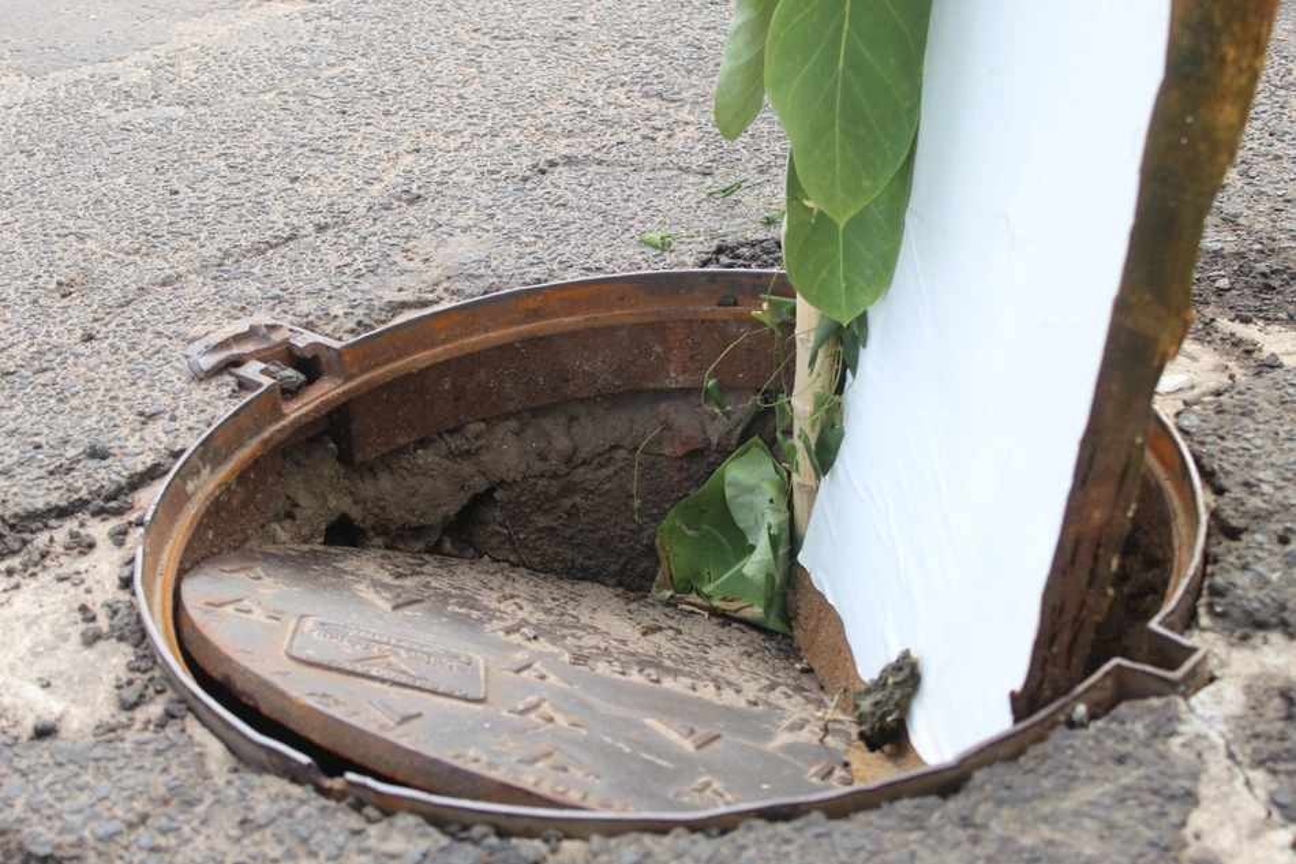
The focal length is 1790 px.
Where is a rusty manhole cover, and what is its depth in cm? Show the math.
Position in the image: (508, 683)
Opposite edges: (180, 617), (846, 748)
Size in the image = sqrt((846 - 180)^2 + (748 - 617)^2) = 679 px
True size: about 40.0 cm
Depth = focal length * true size / size in the image = 1790 * 40.0 / 679 = 105.4 cm
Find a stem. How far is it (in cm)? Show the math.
Position in the image: (805, 414)
Opposite edges: (800, 545), (808, 305)
Size in the image = sqrt((808 - 800)^2 + (545 - 305)^2) = 240 px
True size: about 16.5 cm
Depth = focal length * true size / size in the image = 1790 * 16.5 / 240 = 123.1 cm
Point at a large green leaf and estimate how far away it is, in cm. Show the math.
Position in the image: (731, 541)
Opposite edges: (719, 610), (752, 438)
Size in the image = sqrt((752 - 719)^2 + (610 - 438)^2) = 175 px
True size: about 13.1 cm
Depth = focal length * true size / size in the image = 1790 * 13.1 / 175 = 134.0 cm
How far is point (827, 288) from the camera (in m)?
1.098
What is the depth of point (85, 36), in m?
1.877
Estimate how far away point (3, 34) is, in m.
1.889
